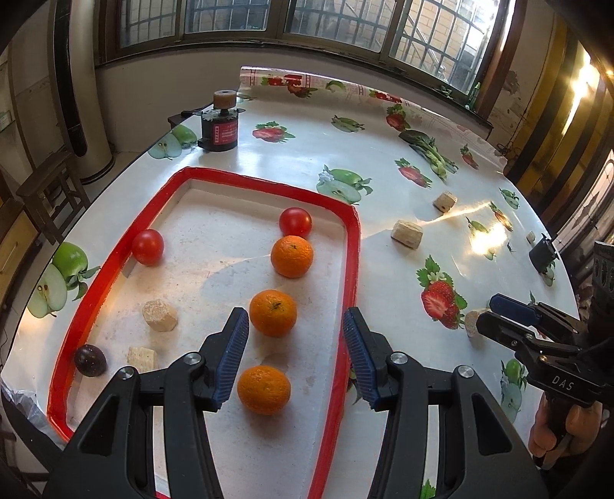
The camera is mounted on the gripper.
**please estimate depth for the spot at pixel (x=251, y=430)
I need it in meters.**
0.129 m.

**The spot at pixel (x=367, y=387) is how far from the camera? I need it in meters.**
0.073 m.

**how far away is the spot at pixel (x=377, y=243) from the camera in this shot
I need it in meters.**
0.260 m.

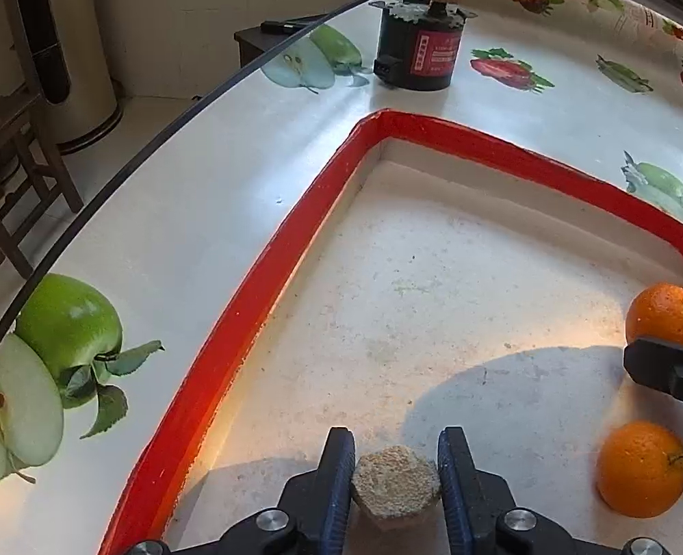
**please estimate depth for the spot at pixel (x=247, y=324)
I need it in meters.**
0.135 m.

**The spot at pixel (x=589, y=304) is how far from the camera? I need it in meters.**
0.167 m.

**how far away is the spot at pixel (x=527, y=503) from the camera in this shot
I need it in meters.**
0.116 m.

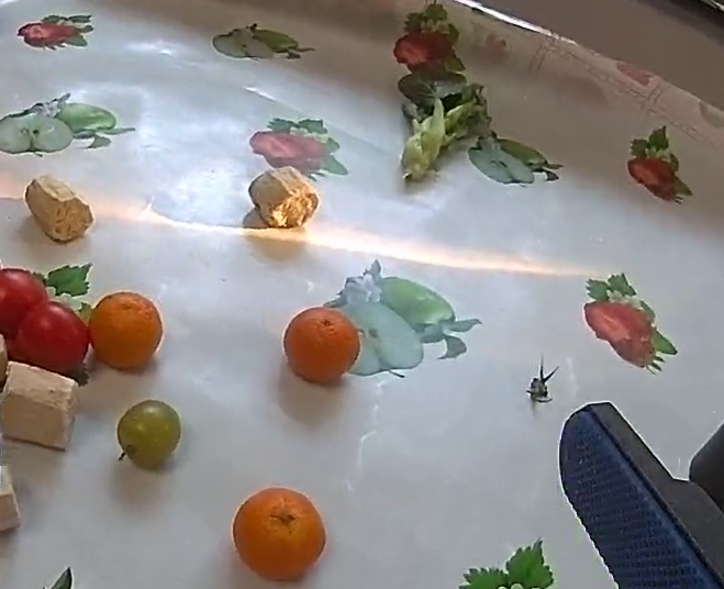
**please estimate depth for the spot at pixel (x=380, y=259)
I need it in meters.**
0.421 m.

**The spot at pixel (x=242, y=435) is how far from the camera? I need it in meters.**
0.298 m.

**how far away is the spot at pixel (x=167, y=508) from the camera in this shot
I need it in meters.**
0.260 m.

